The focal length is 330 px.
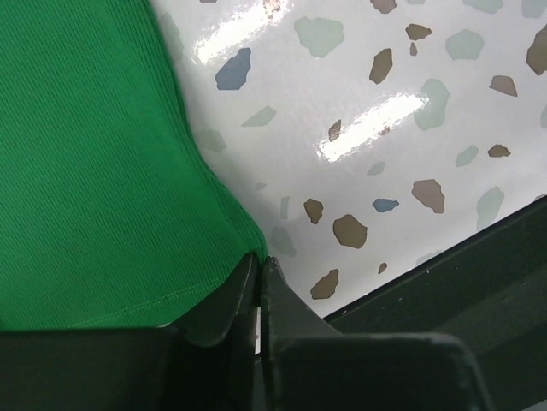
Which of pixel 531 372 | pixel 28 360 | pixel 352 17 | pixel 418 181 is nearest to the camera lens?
pixel 28 360

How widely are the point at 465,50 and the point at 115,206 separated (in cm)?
16.5

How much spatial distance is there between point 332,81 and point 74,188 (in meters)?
0.12

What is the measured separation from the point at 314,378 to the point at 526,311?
0.19 meters

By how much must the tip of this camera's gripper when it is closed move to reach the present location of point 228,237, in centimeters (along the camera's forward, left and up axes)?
(0.7, 1.5, 1.1)

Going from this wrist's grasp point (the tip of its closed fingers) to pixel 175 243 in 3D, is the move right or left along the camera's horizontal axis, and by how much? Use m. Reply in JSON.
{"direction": "left", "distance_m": 0.040}

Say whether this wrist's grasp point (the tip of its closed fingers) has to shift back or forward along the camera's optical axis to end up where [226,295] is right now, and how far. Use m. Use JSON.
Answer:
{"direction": "back", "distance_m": 0.051}

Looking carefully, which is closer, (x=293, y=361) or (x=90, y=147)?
(x=293, y=361)

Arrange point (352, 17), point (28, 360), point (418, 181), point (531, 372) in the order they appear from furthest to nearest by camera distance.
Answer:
point (531, 372), point (418, 181), point (352, 17), point (28, 360)

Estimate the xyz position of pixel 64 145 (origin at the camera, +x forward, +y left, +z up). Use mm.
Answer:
(141, 92, 27)

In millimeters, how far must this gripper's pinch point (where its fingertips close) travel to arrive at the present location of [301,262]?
25

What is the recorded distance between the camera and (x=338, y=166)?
15.0cm

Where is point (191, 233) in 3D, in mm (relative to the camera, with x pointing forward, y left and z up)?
(154, 40, -12)

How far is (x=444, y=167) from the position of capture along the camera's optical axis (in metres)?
0.15

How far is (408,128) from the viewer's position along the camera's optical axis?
0.480 ft

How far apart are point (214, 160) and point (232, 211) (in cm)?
2.4

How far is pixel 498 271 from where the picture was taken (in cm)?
16.6

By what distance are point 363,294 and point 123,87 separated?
14.7 centimetres

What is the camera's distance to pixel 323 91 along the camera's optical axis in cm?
14.1

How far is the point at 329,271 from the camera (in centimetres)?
16.6

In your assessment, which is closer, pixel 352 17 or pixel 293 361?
pixel 293 361

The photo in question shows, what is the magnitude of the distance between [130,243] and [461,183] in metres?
0.16

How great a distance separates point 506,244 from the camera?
0.16 metres

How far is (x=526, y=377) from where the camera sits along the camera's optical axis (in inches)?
7.20

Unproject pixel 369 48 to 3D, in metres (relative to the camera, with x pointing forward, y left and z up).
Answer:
(0.136, -0.037, 0.066)

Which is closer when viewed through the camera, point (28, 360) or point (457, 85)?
point (28, 360)

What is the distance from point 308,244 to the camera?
161 millimetres
